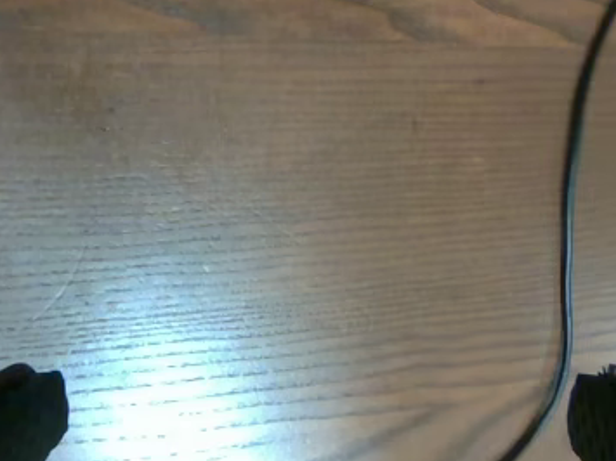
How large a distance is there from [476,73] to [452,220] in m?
0.069

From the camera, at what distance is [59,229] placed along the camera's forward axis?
0.207 m

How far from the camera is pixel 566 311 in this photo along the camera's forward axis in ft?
1.007

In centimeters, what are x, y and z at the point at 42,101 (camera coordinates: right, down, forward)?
(-9.2, -4.5, 19.4)

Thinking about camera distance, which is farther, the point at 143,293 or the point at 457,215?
the point at 457,215

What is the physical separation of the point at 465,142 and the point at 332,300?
0.095m

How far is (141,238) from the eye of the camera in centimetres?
21.8

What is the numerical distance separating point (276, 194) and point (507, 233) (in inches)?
4.83

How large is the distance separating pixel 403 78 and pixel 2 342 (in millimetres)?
188

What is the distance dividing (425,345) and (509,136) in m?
0.110

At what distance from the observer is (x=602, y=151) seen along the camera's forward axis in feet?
0.943

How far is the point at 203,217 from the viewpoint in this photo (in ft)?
0.736

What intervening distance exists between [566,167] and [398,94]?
105mm

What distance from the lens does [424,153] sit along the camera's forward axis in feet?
0.823

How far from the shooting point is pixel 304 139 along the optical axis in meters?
0.230

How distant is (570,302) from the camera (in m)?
0.306

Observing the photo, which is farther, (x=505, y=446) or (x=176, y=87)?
(x=505, y=446)

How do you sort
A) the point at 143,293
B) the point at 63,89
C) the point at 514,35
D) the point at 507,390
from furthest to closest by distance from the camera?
the point at 507,390 → the point at 514,35 → the point at 143,293 → the point at 63,89

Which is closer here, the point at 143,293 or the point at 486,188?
the point at 143,293

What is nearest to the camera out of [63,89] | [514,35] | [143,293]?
[63,89]

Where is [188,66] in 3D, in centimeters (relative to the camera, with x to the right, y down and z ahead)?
(-4.4, -6.1, 20.7)

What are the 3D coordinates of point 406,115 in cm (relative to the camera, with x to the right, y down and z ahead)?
(4.3, -5.1, 24.3)

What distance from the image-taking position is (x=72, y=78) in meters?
0.195
